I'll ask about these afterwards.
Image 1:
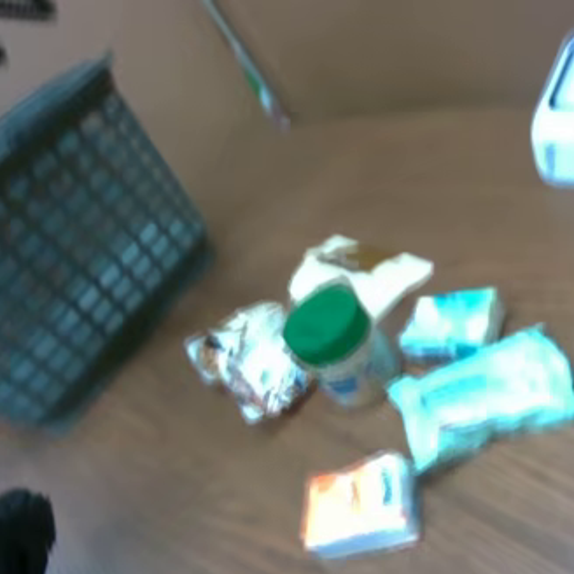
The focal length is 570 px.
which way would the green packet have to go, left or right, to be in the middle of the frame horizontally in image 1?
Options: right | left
left
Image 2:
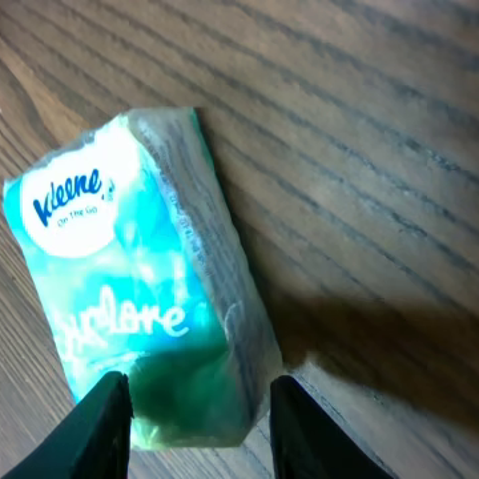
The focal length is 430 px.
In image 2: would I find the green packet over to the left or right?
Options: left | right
left
